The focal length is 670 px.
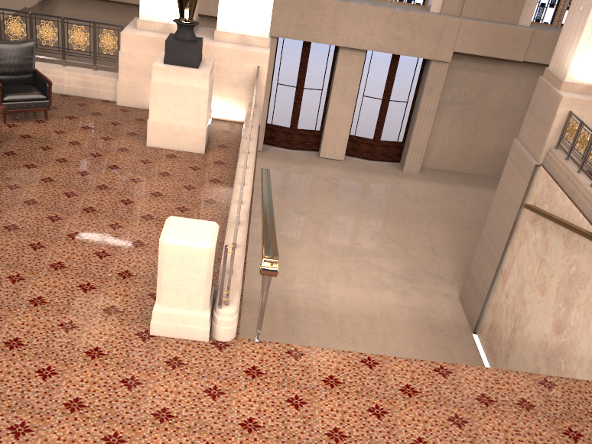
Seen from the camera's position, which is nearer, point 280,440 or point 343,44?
point 280,440

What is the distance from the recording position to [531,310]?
30.3 feet

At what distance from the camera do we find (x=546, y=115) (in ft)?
32.1

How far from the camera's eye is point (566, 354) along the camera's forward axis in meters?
8.11

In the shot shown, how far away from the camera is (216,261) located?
603 centimetres

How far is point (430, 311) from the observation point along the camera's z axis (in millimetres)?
11485

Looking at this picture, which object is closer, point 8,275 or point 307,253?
point 8,275

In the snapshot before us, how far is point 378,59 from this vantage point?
53.6 feet

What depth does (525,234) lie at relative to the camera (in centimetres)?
988

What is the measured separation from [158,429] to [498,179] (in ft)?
49.2

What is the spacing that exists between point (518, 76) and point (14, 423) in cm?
1526

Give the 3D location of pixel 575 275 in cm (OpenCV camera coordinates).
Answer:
(336, 65, 824)

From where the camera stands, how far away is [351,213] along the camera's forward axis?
14491 mm

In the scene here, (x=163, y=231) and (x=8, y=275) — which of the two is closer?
(x=163, y=231)

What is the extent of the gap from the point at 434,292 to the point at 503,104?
22.6 feet

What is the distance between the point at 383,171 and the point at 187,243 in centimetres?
1272

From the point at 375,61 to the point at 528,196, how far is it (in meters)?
7.35

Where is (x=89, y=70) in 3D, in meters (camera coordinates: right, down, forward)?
(-2.86, -2.08, 9.48)

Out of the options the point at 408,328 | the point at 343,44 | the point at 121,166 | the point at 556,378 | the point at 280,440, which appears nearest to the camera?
the point at 280,440

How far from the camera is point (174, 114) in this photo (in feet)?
26.3

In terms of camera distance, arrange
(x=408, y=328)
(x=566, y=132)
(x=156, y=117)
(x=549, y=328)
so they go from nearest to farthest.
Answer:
1. (x=156, y=117)
2. (x=549, y=328)
3. (x=566, y=132)
4. (x=408, y=328)

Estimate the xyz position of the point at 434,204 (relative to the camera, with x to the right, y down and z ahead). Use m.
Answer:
(3.15, -0.38, 15.61)

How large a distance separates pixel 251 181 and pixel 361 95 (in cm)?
1019
